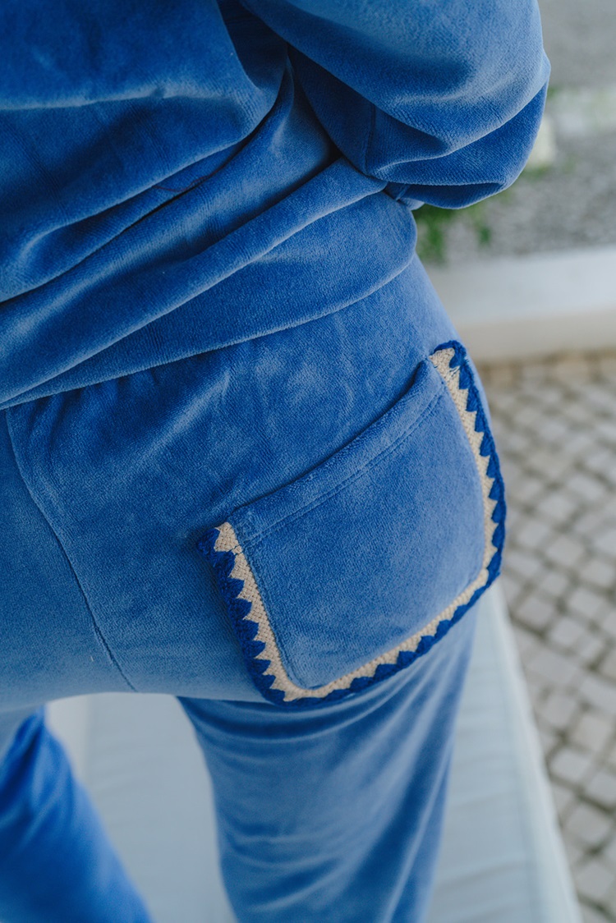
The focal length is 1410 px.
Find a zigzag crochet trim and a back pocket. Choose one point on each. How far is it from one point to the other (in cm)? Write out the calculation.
Zigzag crochet trim: pixel (416, 642), depth ≈ 74.8 cm
Back pocket: pixel (366, 545), depth ≈ 69.0 cm
Offset in the image plane ≈ 6.2 cm
Depth offset = 74.8 − 69.0 = 5.8 cm
Straight-line distance = √(offset in the image plane² + depth offset²) = √(6.2² + 5.8²) = 8.5 cm
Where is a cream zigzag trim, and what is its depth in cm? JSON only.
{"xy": [414, 639], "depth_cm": 74.5}
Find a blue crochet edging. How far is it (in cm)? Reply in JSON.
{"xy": [427, 641], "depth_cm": 75.3}
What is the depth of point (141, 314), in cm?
63.5
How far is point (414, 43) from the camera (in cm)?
59.8
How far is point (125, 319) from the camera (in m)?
0.632
